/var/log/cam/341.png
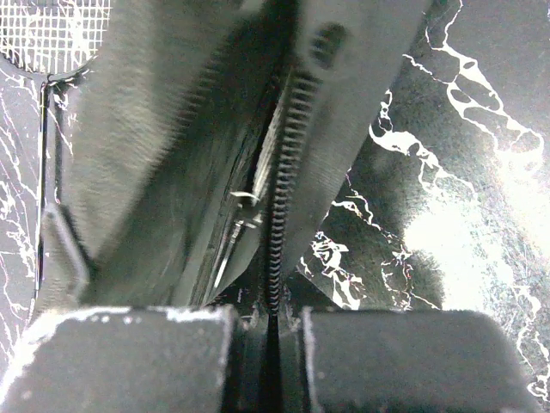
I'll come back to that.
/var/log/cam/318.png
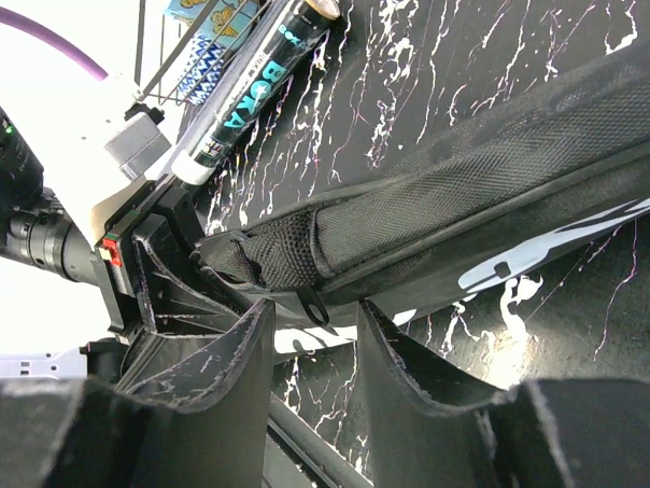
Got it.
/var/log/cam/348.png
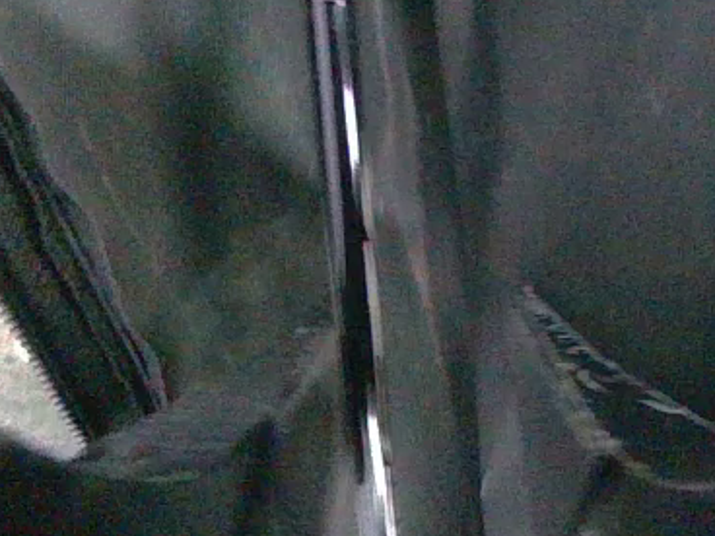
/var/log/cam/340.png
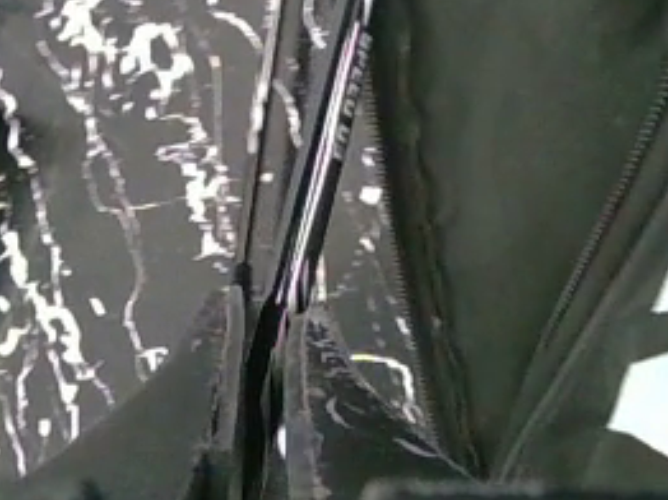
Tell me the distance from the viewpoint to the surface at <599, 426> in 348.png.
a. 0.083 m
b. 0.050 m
a. 0.083 m
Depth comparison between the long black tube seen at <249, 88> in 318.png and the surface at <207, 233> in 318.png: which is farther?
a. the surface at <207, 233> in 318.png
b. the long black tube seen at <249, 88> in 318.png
a. the surface at <207, 233> in 318.png
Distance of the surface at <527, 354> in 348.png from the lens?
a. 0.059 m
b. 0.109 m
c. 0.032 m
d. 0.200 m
b. 0.109 m
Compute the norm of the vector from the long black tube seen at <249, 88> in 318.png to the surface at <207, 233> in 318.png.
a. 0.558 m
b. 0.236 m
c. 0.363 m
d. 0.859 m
b. 0.236 m
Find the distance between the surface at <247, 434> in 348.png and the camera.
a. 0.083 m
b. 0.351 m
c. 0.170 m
a. 0.083 m
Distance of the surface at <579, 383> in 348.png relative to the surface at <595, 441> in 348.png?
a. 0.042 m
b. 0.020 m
b. 0.020 m
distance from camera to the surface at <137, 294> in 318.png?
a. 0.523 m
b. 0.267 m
b. 0.267 m
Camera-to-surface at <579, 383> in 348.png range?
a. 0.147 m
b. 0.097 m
b. 0.097 m
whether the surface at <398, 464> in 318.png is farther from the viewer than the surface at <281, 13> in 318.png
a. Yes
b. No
b. No
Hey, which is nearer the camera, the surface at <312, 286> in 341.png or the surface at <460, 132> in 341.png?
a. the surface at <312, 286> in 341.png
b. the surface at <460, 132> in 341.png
a. the surface at <312, 286> in 341.png
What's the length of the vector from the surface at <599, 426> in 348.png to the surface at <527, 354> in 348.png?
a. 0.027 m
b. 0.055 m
a. 0.027 m
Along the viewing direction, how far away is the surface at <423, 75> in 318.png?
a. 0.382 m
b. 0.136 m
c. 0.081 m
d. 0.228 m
a. 0.382 m
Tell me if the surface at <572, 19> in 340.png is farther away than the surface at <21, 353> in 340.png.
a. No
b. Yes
a. No
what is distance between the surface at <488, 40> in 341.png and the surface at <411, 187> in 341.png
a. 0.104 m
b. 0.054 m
a. 0.104 m
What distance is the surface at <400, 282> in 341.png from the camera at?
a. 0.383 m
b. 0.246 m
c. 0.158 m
b. 0.246 m
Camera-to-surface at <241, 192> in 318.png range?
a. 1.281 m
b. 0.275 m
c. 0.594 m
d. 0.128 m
c. 0.594 m
